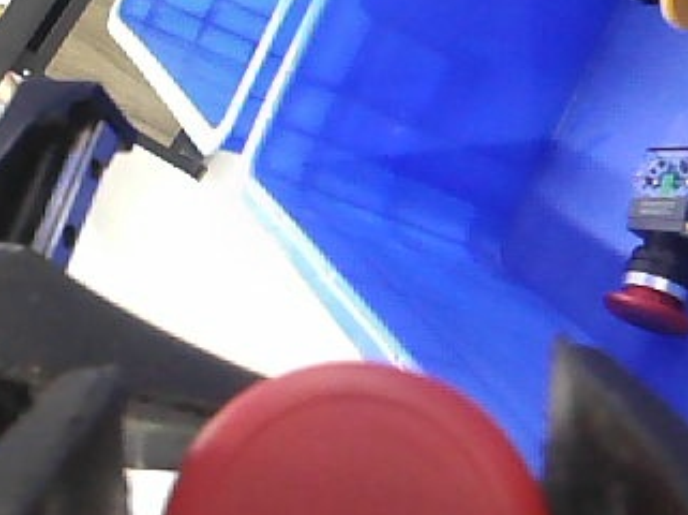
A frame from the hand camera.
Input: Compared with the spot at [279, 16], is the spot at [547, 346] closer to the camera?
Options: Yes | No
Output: Yes
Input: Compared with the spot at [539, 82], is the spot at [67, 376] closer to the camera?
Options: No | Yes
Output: Yes
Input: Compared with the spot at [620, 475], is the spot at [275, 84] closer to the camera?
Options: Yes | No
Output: No
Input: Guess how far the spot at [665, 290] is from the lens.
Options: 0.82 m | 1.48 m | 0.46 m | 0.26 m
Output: 0.46 m
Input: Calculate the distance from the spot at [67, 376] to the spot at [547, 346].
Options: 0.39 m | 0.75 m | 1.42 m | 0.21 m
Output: 0.39 m
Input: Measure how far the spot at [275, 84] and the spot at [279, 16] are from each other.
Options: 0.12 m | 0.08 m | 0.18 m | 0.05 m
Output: 0.05 m
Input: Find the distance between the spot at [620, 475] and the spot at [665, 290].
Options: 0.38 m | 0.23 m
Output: 0.38 m
